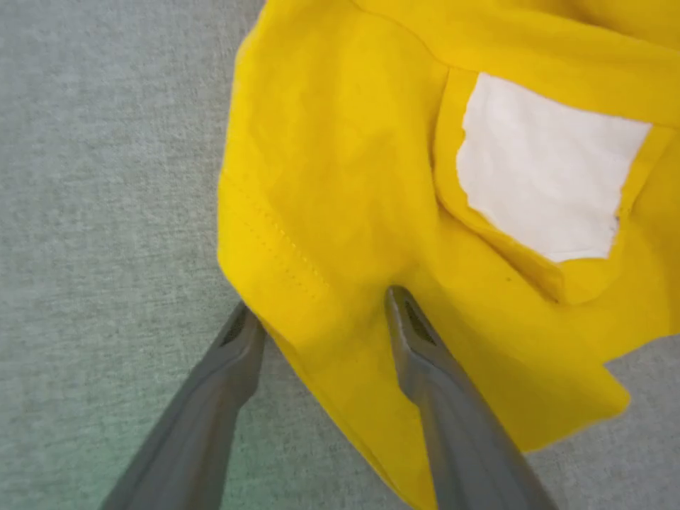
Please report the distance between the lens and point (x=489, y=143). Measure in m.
0.110

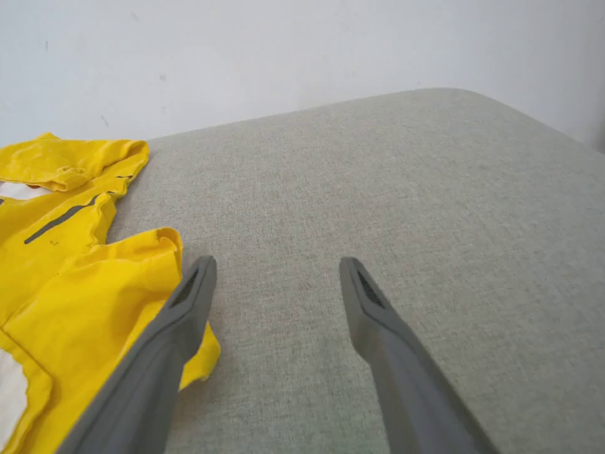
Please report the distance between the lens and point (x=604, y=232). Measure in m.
0.196

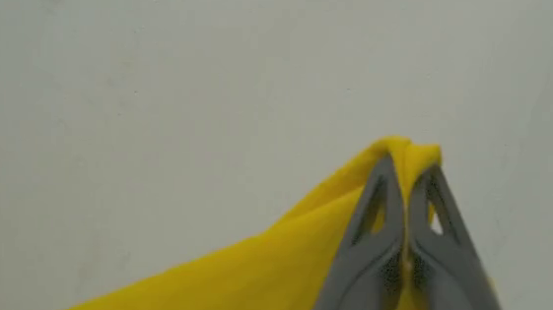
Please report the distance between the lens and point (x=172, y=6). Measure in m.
0.296

